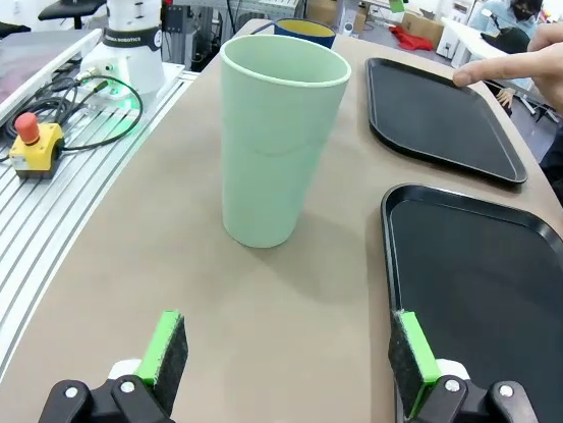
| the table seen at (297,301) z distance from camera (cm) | 28.0 |
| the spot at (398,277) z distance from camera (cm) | 30.7 |
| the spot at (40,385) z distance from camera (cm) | 19.2 |
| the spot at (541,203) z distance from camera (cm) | 44.7 |
